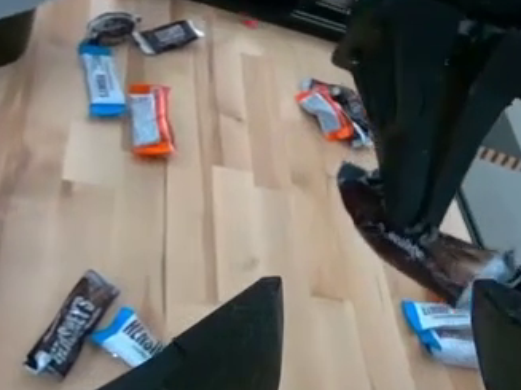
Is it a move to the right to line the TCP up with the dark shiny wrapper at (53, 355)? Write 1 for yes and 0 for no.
0
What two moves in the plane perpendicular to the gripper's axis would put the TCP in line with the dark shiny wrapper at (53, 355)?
0.196 m to the left, 0.152 m down
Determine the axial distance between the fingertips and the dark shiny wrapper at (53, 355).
0.189 m
